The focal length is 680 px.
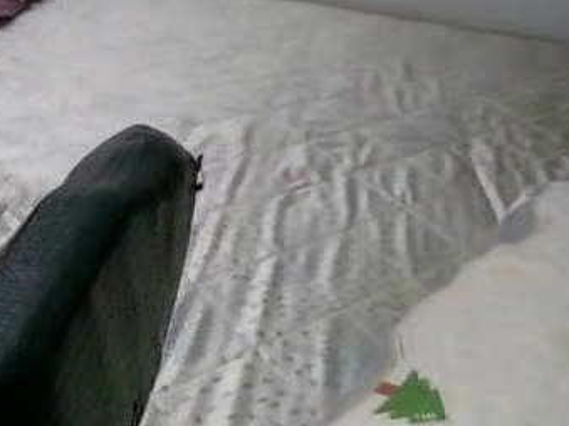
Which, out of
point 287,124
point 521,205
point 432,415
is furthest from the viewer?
point 287,124

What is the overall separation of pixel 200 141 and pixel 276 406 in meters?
0.41

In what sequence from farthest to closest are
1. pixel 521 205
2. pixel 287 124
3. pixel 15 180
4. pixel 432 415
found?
pixel 287 124, pixel 15 180, pixel 521 205, pixel 432 415

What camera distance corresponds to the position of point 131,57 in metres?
1.05

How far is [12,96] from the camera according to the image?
92.1cm

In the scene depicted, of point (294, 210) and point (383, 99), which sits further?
point (383, 99)

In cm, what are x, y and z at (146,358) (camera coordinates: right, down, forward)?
(-1.7, 1.8, 9.0)

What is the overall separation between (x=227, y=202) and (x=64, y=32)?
1.656ft

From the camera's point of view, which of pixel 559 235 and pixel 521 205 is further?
pixel 521 205

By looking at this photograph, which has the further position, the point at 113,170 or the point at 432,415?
the point at 432,415

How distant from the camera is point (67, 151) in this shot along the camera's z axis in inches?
32.68

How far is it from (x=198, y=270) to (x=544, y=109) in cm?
66.7

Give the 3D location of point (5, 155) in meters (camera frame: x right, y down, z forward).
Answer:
(-0.314, -0.068, 0.811)

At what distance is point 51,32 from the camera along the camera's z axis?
1.09 meters

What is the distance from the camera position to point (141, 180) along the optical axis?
0.08m

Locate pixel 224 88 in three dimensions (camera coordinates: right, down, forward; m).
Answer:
(-0.088, -0.184, 1.002)

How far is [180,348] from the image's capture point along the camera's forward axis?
23.88 inches

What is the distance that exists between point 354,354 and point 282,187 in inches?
10.21

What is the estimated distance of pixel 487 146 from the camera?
0.95 m

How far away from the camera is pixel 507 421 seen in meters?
0.39

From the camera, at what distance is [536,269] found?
50.0cm

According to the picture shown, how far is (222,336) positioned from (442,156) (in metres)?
0.43

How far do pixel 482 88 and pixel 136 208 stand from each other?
1101 mm
